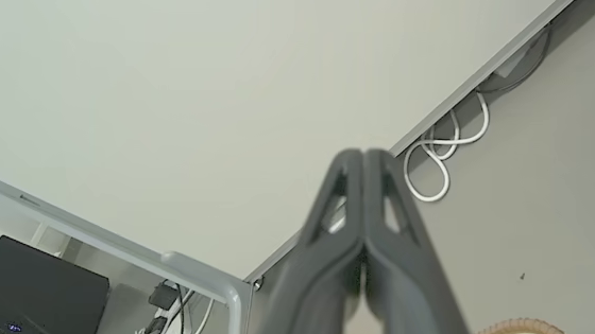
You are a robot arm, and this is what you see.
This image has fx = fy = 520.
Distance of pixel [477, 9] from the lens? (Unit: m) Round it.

0.71

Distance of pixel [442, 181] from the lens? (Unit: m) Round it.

0.84

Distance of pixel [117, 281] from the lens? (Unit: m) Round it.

2.28

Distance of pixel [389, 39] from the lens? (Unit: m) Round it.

0.74

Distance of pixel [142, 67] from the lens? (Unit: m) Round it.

0.78

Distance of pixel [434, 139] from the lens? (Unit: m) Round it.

0.91

